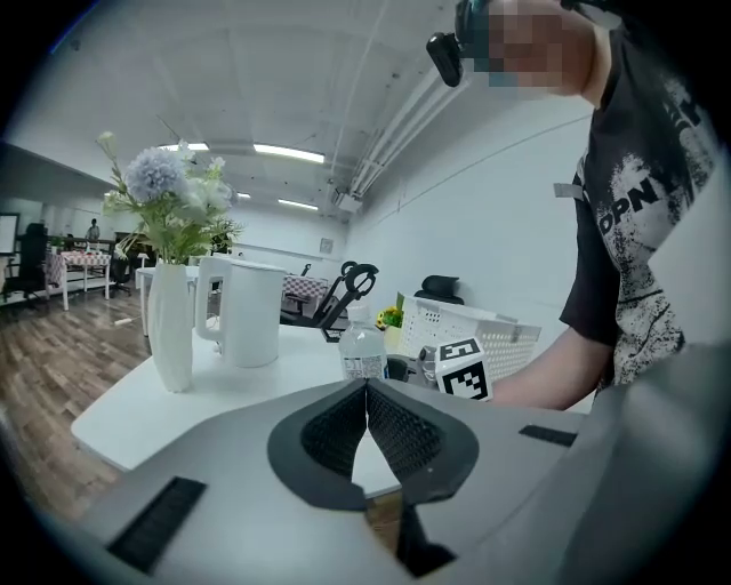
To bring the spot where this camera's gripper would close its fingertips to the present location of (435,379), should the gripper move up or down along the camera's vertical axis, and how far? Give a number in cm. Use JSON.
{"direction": "down", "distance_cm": 5.3}

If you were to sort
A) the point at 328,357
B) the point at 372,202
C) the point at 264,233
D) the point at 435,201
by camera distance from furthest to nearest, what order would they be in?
the point at 264,233, the point at 372,202, the point at 435,201, the point at 328,357

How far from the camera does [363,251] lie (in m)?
3.949

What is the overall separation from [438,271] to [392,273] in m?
0.952

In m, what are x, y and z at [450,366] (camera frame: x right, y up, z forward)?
(0.097, -0.082, 0.176)

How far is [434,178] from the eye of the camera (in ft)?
5.471

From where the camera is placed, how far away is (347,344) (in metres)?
0.231

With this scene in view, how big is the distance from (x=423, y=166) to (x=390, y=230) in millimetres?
1078

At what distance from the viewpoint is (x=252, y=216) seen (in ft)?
17.154

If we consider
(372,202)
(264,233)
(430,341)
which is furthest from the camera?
(264,233)

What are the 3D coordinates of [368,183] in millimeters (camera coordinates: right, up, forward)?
(53, 2090, 2914)

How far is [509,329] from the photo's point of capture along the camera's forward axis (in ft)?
0.930

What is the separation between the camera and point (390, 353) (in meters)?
0.583

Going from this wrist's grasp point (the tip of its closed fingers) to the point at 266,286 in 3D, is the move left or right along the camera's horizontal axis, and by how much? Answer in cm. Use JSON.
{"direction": "left", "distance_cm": 21.8}

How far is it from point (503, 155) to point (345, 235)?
5.784 metres

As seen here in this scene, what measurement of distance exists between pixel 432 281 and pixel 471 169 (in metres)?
1.067

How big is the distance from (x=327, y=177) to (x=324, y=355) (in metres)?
5.010

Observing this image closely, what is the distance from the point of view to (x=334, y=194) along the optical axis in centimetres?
412.5

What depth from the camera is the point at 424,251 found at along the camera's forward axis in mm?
1759

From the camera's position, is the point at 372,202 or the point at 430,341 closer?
the point at 430,341

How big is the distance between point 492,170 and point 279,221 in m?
6.331

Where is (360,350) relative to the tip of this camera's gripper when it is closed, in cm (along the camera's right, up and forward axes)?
(-1.5, -2.2, 11.7)

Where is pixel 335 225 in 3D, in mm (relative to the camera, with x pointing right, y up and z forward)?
(-1120, 2549, 6077)

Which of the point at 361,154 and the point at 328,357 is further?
the point at 361,154

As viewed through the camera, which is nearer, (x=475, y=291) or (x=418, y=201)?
(x=475, y=291)

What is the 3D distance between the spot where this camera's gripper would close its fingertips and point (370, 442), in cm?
21.4

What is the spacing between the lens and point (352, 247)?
520.8cm
